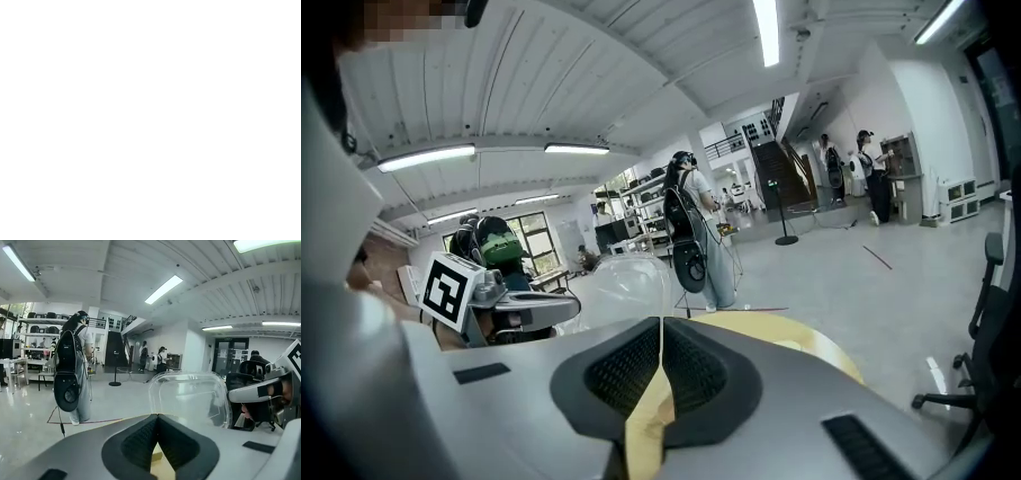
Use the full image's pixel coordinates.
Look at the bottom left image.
Give me the direct distance from the spot at <97, 301> to the spot at <139, 402>. Use centimetres.
352 centimetres
Would you say the spot at <139, 402> or the spot at <97, 301> is farther from the camera?
the spot at <97, 301>
How far off is the spot at <169, 362> from whoever took this picture (centimetres)?
425 centimetres
I'm trying to tell which is farther from the camera, the spot at <122, 291> or the spot at <86, 424>.
the spot at <122, 291>
Could you estimate how far the spot at <239, 309> is from the camera (centimetres)?
208 centimetres
